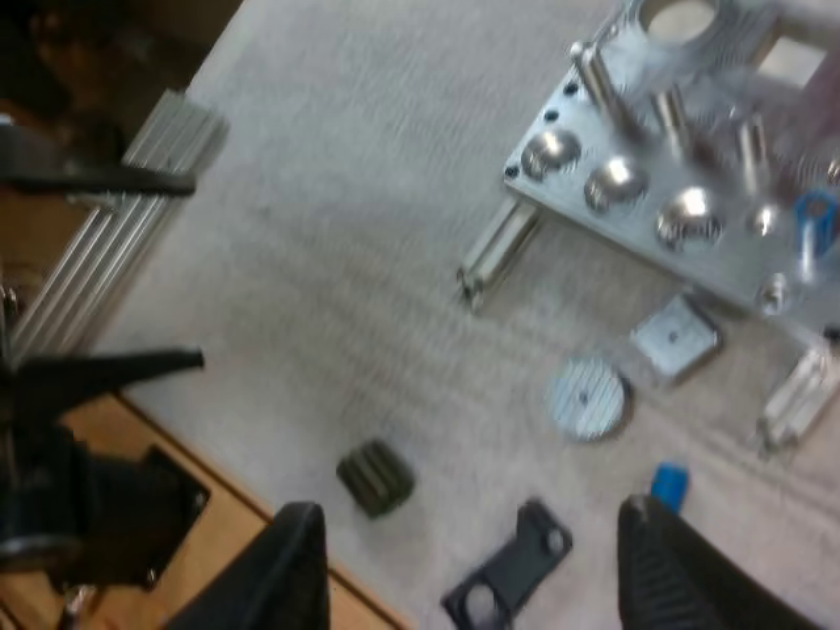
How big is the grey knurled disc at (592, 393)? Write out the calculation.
True size ≈ 4.9 cm
Opposite edges: (559, 427), (614, 372)
Apparent size = √((614 − 559)² + (427 − 372)²) = 78 px
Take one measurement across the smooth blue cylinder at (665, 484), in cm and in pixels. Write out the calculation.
True size ≈ 1.9 cm
Opposite edges: (653, 480), (685, 491)
Apparent size = √((685 − 653)² + (491 − 480)²) = 34 px
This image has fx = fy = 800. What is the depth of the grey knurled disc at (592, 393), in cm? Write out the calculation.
Distance = focal length × true size / apparent size = 800 × 4.9 / 78 = 50.3 cm
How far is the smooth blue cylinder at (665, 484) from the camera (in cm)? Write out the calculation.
Distance = focal length × true size / apparent size = 800 × 1.9 / 34 = 44.7 cm
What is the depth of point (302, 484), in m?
0.600
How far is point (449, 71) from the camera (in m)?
0.659
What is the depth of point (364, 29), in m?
0.712
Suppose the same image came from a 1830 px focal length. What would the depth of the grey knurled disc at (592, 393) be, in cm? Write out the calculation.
Distance = focal length × true size / apparent size = 1830 × 4.9 / 78 = 115.0 cm
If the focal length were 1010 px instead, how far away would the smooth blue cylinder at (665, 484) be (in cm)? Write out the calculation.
Distance = focal length × true size / apparent size = 1010 × 1.9 / 34 = 56.4 cm
